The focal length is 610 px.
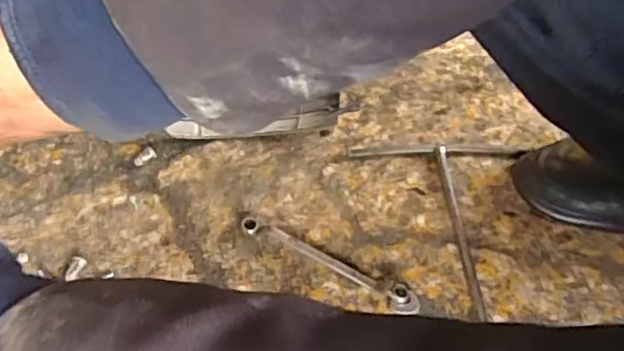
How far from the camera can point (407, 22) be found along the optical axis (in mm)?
207

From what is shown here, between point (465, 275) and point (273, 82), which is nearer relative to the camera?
point (273, 82)

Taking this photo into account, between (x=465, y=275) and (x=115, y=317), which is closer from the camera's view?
(x=115, y=317)

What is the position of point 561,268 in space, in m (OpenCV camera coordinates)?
(0.218, 0.080, 0.569)

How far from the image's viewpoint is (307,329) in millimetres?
167

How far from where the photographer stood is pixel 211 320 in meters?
0.165

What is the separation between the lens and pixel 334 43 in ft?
0.679

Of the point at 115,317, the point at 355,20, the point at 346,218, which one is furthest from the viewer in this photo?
the point at 346,218

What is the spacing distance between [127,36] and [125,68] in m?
0.018

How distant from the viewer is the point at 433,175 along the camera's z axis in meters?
0.638

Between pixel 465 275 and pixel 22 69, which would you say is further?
pixel 465 275

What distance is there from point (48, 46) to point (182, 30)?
4.8 cm

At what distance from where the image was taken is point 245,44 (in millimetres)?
199

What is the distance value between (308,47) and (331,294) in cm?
38.1

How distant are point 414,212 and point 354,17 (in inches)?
16.83

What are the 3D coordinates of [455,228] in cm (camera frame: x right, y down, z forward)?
(13.3, 4.9, 59.6)

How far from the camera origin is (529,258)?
57.4 centimetres

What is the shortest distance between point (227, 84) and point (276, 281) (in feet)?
1.223

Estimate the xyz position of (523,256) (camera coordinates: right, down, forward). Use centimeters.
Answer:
(18.8, 7.1, 57.6)

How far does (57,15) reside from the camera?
0.198 meters

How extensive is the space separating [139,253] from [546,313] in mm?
365

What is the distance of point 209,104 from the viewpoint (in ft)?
0.706

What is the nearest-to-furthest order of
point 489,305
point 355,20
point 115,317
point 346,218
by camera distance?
1. point 115,317
2. point 355,20
3. point 489,305
4. point 346,218
